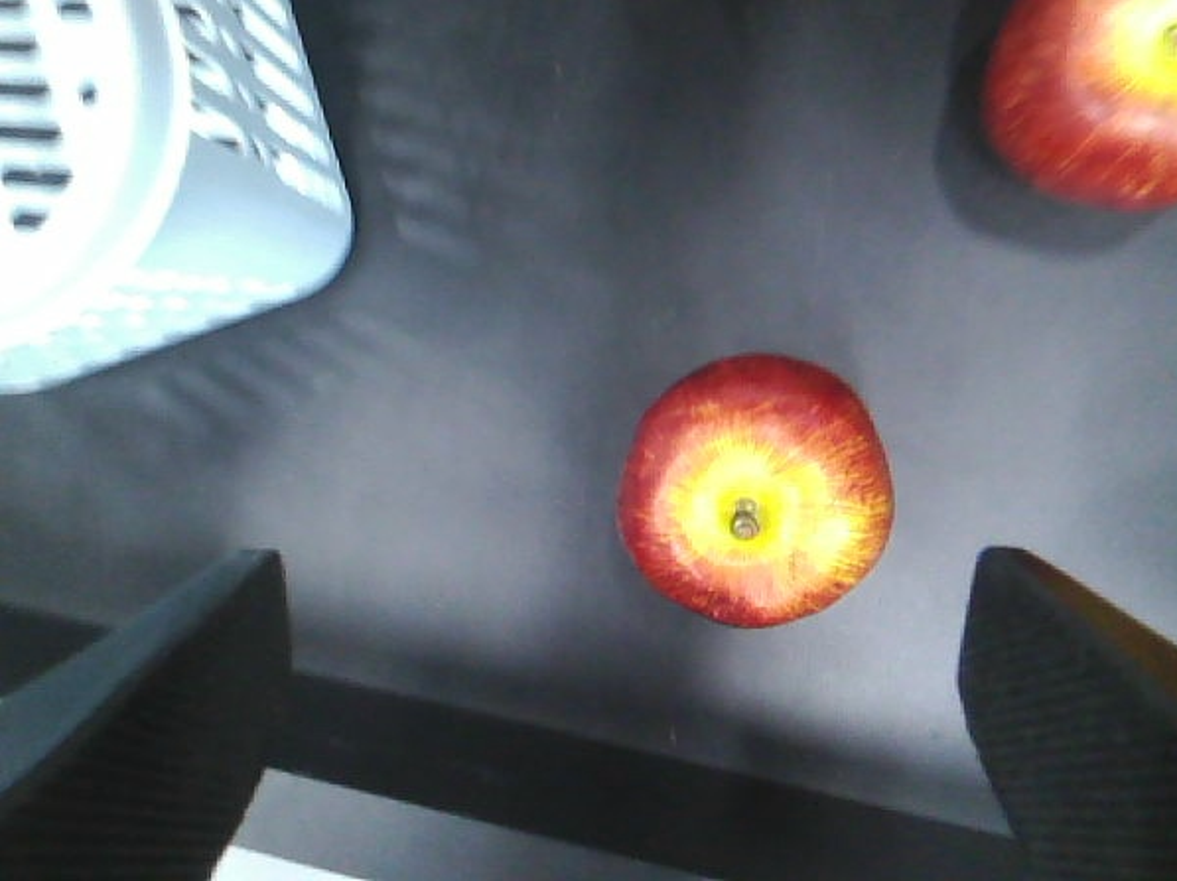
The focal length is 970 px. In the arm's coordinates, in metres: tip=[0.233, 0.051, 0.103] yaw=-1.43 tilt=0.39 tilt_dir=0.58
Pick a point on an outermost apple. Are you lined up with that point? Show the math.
Outermost apple: at (754, 511)
Where the gripper would land: (707, 494)
Gap right in the image ~ 0.012 m
Gap up in the image ~ -0.003 m
Image right, in the arm's axes = (cos(yaw), sin(yaw)) = (cos(-1.43), sin(-1.43)) = (0.140, -0.990)
Image up, in the arm's axes = (-sin(yaw), cos(yaw)) = (0.990, 0.140)
Move = gap right * image right + gap up * image up = 0.012 * (0.140, -0.990) + (-0.003) * (0.990, 0.140) = (-0.001, -0.012) m
Goal = tip + move = (0.233, 0.051) + (-0.001, -0.012) = (0.232, 0.039) m
Length of the move = sqrt((-0.001)**2 + (-0.012)**2) = 0.012 m
Lined up (within 0.02 m)? 0.012 < 0.02, so yes
